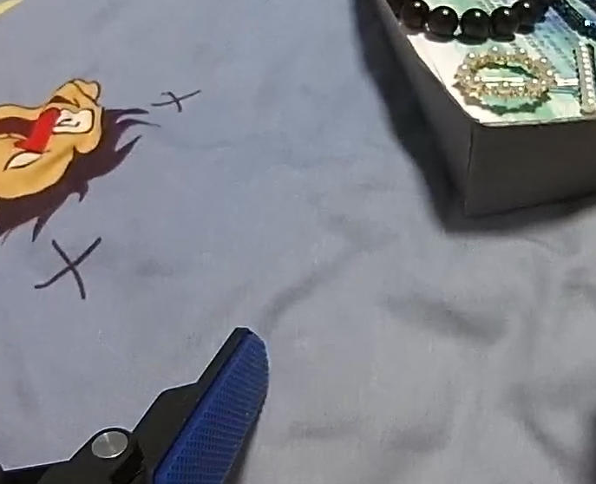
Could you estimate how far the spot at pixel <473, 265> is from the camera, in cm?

14.7 cm

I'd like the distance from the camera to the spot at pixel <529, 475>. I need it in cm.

11.4 cm

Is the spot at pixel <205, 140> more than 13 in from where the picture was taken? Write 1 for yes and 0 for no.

0

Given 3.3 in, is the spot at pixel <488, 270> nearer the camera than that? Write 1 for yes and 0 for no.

0

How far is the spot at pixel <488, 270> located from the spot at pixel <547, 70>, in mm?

111 mm

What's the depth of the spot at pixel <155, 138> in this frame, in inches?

7.5 in

